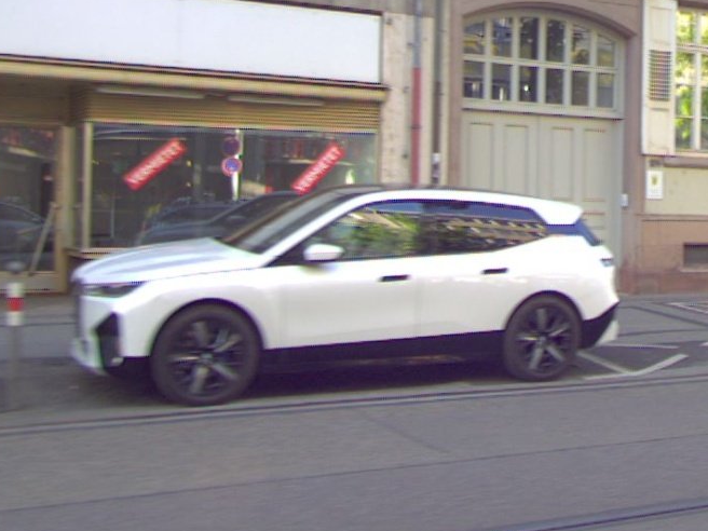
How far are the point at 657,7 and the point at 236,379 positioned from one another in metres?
10.2

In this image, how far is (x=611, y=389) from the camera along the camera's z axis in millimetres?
8934

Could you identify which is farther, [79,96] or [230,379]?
[79,96]

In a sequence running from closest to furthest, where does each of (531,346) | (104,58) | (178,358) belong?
(178,358) < (531,346) < (104,58)

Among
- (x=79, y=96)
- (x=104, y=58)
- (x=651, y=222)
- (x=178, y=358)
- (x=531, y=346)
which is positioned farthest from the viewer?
(x=651, y=222)

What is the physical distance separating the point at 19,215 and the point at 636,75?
1675 cm

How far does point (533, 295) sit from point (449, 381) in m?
1.09

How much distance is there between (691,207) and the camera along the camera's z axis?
1643 cm

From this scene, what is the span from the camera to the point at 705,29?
67.1 ft

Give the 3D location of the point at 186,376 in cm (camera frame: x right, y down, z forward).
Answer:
(-124, 81, 859)

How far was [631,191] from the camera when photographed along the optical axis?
631 inches

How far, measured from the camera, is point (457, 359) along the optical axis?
1021cm

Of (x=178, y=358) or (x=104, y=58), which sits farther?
(x=104, y=58)

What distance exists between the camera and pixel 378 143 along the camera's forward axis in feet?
47.8

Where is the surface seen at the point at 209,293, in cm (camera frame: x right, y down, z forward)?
(-108, 20, 864)

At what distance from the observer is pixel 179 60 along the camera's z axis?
541 inches

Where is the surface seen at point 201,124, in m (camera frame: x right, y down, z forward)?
(-1.92, -1.77, 14.31)

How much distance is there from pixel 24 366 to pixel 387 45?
6.72 metres

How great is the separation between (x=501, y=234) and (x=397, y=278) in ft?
3.82

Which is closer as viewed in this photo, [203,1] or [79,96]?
[203,1]

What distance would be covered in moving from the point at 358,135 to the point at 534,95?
282 centimetres

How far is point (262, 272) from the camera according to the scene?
882 centimetres

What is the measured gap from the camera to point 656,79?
16.0 m
